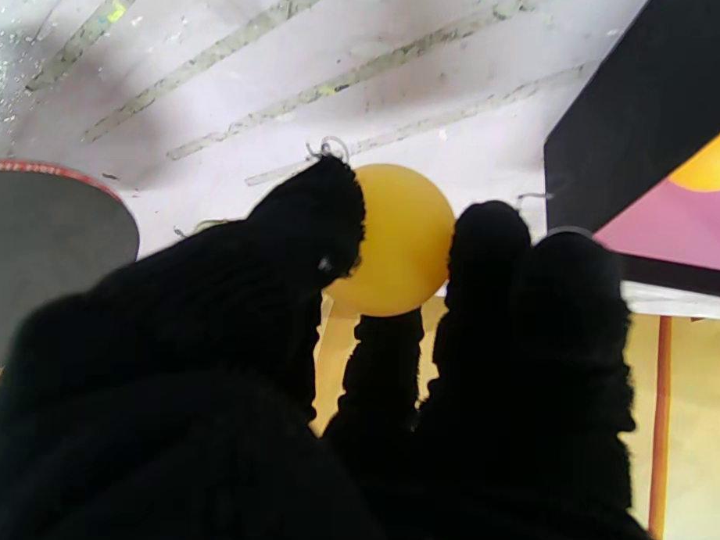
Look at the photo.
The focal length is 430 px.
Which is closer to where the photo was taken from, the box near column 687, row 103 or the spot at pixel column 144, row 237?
Closer: the box near column 687, row 103
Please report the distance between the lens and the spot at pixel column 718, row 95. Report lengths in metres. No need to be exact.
The spot at pixel column 718, row 95 sits about 0.12 m away.
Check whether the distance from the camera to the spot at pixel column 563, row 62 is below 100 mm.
No.
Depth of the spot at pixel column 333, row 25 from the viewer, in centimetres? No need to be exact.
Close to 19 cm.
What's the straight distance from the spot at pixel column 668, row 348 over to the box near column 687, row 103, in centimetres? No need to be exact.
I get 43 cm.
